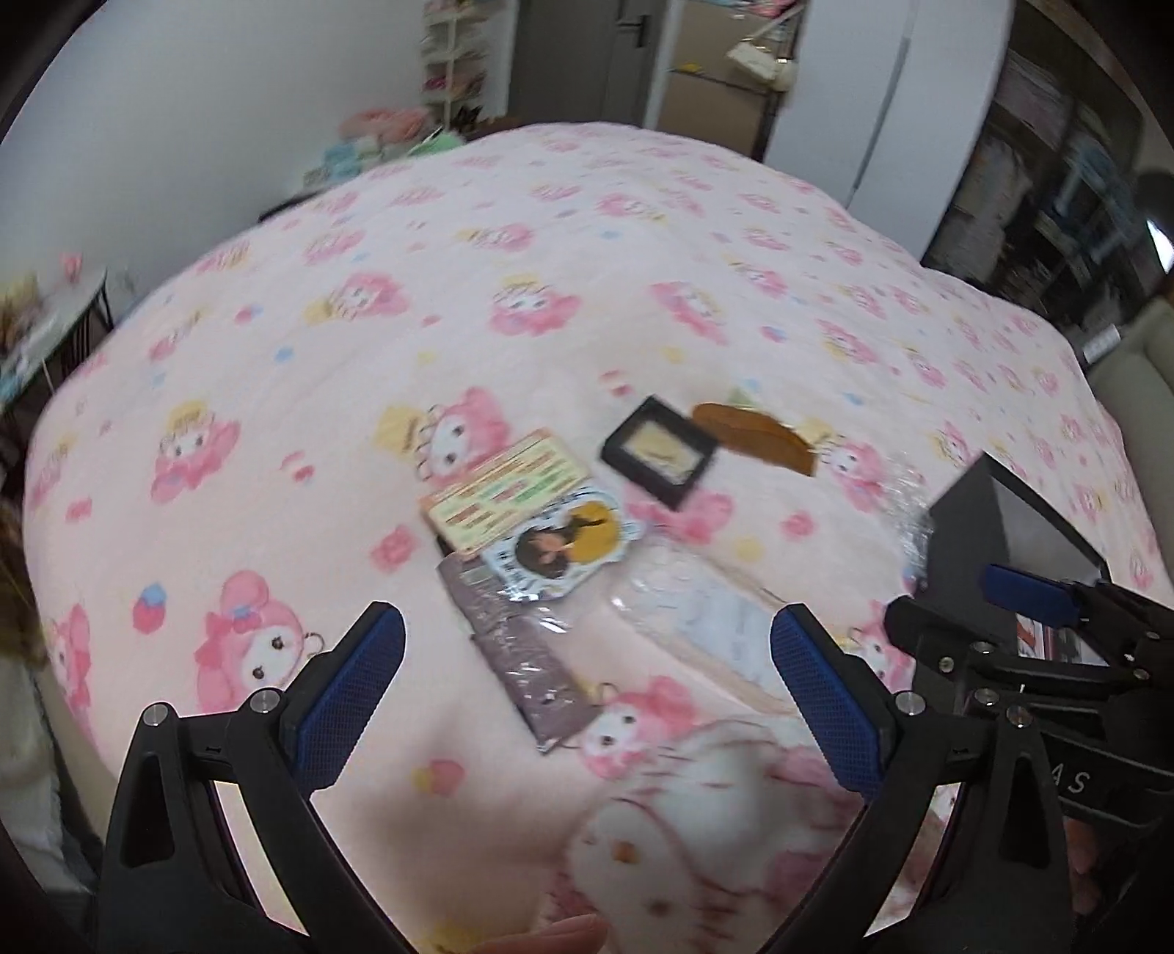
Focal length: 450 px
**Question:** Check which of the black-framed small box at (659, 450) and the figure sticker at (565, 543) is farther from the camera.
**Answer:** The black-framed small box, it's more distant.

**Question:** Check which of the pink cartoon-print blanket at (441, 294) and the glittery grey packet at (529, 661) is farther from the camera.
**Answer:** The pink cartoon-print blanket, it's more distant.

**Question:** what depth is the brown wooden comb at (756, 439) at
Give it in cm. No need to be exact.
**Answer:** Approximately 38 centimeters.

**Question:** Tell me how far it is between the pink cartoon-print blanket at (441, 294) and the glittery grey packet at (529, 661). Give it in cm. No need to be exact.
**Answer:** Close to 35 centimeters.

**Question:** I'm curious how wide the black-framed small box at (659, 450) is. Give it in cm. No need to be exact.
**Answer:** I'd say 7 centimeters.

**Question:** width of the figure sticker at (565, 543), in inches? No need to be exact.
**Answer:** I'd put it at 2 inches.

